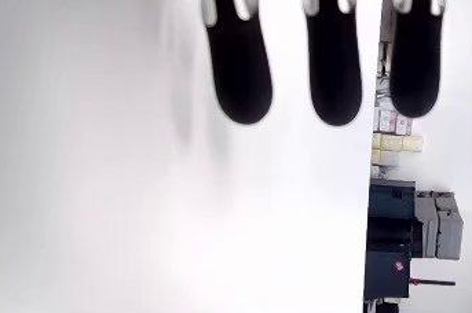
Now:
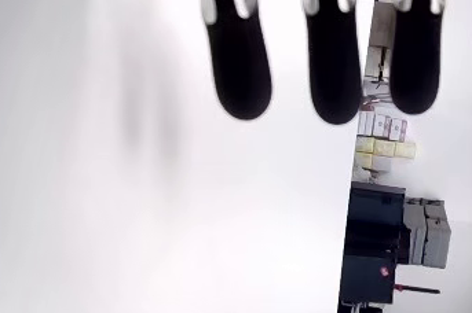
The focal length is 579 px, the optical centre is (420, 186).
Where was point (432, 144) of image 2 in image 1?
[439, 136]
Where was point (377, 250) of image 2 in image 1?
[392, 245]
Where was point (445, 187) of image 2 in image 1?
[454, 178]
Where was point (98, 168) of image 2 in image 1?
[150, 91]
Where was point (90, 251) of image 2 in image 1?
[140, 186]
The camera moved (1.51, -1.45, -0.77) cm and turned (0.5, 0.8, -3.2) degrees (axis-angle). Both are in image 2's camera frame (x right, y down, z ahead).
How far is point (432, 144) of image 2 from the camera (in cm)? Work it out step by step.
Match in image 1: (439, 136)
Lens distortion: small
With the camera's turn undone = (439, 136) rotated by (-0.5, -0.8, 3.2) degrees = (434, 142)
Disparity in x = 434 - 432 = 2 px, too small to triangulate
Depth ~ 450.6 cm
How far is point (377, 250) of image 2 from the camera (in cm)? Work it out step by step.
Match in image 1: (392, 245)
Lens distortion: small
With the camera's turn undone = (392, 245) rotated by (-0.5, -0.8, 3.2) degrees = (380, 248)
Disparity in x = 380 - 377 = 3 px, too small to triangulate
Depth ~ 368.6 cm
